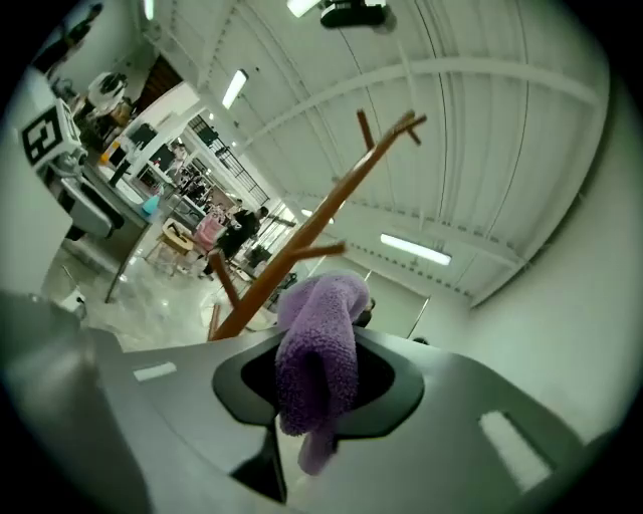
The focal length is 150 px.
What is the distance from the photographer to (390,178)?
6.137 feet

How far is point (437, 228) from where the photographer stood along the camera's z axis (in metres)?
1.838

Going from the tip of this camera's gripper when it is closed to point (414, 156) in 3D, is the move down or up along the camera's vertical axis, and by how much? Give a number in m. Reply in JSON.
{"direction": "up", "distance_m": 1.126}

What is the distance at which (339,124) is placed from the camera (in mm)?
1618

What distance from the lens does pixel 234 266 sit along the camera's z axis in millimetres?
3746

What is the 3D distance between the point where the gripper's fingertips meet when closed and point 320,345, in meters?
0.054

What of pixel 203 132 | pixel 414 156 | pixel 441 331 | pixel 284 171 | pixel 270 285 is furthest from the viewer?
pixel 203 132

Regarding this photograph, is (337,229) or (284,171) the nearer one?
(284,171)

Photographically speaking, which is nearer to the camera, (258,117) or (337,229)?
(258,117)

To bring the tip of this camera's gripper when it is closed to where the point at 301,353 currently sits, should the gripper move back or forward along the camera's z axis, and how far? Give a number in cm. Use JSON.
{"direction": "back", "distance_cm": 5.2}

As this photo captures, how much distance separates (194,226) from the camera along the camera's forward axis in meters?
3.224

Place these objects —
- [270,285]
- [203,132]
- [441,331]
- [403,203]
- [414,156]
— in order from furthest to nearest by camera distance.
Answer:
1. [203,132]
2. [441,331]
3. [403,203]
4. [414,156]
5. [270,285]

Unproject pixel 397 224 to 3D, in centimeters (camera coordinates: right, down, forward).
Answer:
(119.4, -42.6, 223.4)

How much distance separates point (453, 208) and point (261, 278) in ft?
7.455

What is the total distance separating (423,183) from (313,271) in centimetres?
395.7

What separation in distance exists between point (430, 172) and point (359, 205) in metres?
1.470

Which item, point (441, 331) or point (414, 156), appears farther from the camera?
point (441, 331)

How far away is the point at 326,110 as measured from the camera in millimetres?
1521

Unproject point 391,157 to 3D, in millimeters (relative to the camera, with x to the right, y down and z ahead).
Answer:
(854, -1161, 1595)

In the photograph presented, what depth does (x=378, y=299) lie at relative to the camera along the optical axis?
3608mm

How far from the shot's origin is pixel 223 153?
4.622m

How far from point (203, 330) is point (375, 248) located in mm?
3806

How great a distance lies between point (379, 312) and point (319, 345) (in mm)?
3939

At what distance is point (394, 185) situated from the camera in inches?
75.53

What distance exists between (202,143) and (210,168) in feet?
3.639

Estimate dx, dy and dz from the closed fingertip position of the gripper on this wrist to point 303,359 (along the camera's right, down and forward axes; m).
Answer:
(0.000, -0.008, -0.052)

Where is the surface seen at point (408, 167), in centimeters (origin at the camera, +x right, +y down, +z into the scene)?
(104.7, -102.1, 155.2)
